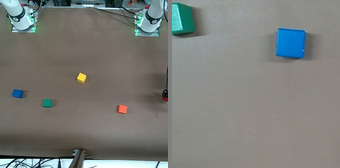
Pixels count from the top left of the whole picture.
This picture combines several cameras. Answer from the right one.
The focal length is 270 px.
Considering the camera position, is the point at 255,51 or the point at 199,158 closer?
the point at 255,51

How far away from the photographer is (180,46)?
1.950 feet

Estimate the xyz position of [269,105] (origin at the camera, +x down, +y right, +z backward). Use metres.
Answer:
(0.045, 0.030, -0.572)

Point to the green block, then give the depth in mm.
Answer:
(173,18), 540 mm

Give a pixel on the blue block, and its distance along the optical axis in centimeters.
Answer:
[291, 43], 49.2 centimeters

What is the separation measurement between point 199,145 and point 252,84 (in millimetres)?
179

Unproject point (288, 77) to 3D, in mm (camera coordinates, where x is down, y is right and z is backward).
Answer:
(-12, 66, -556)

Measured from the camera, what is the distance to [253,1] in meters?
0.551

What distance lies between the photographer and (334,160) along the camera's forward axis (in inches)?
21.96

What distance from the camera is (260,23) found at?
21.81 inches

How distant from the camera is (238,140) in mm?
597

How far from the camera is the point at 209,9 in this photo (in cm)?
57.2

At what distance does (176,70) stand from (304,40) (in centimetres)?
27.5

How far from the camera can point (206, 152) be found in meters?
0.616

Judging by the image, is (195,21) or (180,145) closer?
(195,21)

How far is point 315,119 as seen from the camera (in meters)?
0.555

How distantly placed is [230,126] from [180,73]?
0.147 m

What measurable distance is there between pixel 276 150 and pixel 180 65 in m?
0.263

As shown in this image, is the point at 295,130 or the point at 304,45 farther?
the point at 295,130
